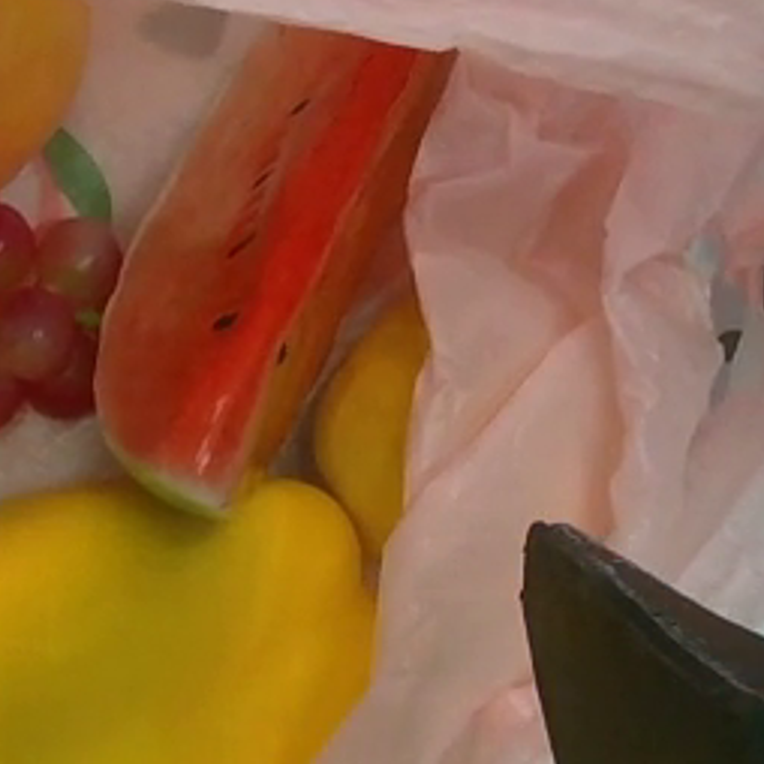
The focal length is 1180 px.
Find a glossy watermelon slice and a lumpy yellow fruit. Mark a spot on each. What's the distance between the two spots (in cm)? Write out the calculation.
Glossy watermelon slice: pixel (257, 269), depth ≈ 18.5 cm
Lumpy yellow fruit: pixel (139, 678), depth ≈ 18.7 cm
Gap across the image ≈ 6.8 cm
Depth gap = 18.7 - 18.5 = 0.2 cm
Straight-line distance = √(gap across the image² + depth gap²) = √(6.8² + 0.2²) = 6.8 cm
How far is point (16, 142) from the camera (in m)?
0.219
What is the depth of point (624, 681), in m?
0.110
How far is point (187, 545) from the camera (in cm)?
19.6
